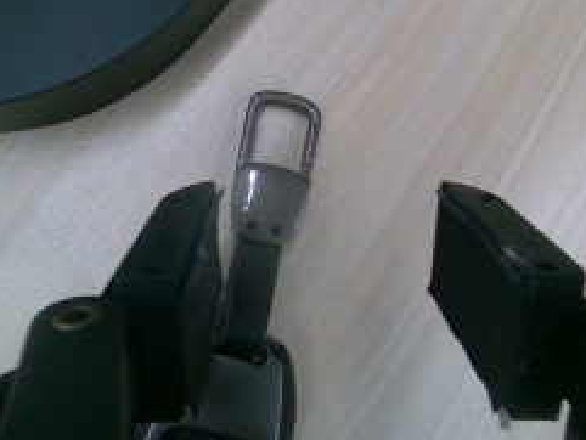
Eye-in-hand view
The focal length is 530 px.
[request] So how long's the metal clasp at pixel (271, 188)? Tell me briefly.
[reply] About 4.2 centimeters.
[request] i wonder if the metal clasp at pixel (271, 188) is wider than 3 centimeters
[reply] no
[request] From this vantage point, how far off is the metal clasp at pixel (271, 188)? Tell me briefly.
[reply] About 14.2 centimeters from the camera.
